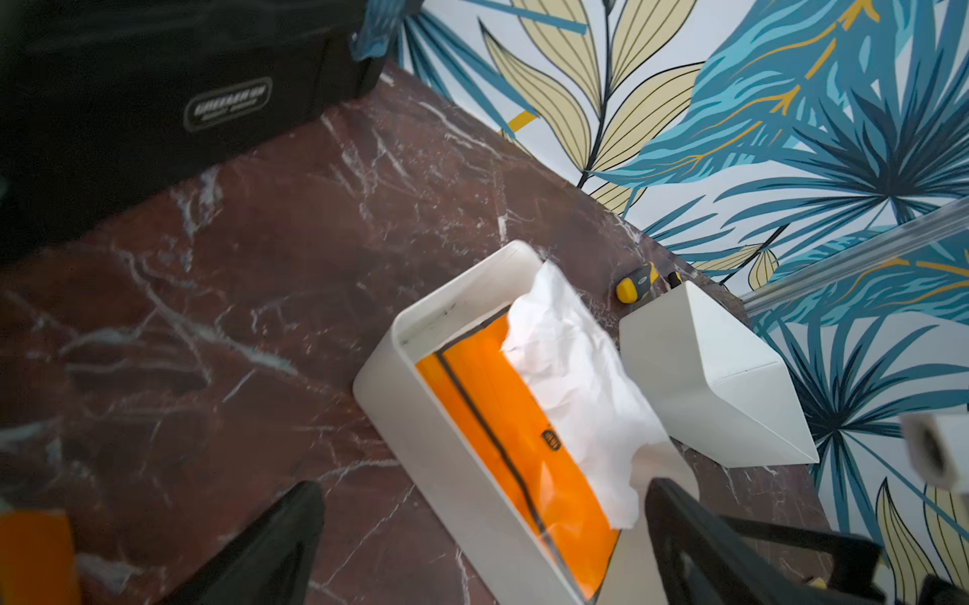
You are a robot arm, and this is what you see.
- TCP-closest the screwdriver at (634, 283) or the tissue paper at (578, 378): The tissue paper
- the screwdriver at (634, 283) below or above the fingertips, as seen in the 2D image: Above
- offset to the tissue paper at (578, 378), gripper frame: Right 2.3 inches, down 1.9 inches and forward 4.2 inches
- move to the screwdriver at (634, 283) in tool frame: Right 8.1 inches, down 4.0 inches and forward 14.3 inches
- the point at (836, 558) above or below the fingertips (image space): Below
